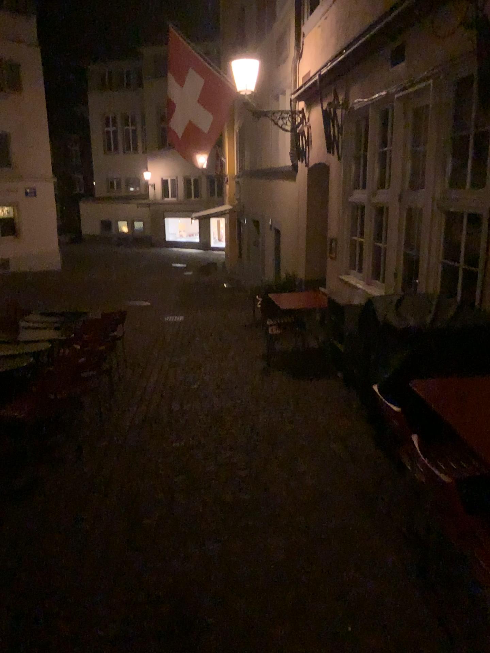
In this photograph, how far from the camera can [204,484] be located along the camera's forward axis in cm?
340

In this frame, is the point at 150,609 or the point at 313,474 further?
the point at 313,474

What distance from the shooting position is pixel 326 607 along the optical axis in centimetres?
225

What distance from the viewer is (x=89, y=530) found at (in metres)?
2.93

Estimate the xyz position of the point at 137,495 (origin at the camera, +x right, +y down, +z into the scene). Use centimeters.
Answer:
(-65, 107, 331)

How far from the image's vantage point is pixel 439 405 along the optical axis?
2.56 meters

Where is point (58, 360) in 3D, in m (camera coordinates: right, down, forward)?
(-1.26, 0.27, 3.69)

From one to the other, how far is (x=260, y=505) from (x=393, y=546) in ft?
2.55

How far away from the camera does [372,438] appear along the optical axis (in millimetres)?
4043

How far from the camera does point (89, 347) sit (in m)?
4.55

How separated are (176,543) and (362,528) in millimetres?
969

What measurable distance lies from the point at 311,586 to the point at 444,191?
3517mm

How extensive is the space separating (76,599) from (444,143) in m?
4.34

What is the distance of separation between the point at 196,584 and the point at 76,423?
2.35m

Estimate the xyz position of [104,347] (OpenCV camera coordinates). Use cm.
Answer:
(-118, 23, 459)

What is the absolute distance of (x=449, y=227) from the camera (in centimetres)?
464

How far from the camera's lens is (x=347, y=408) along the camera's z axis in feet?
15.7

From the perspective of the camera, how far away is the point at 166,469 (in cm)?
365

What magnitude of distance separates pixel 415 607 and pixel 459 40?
4023 millimetres
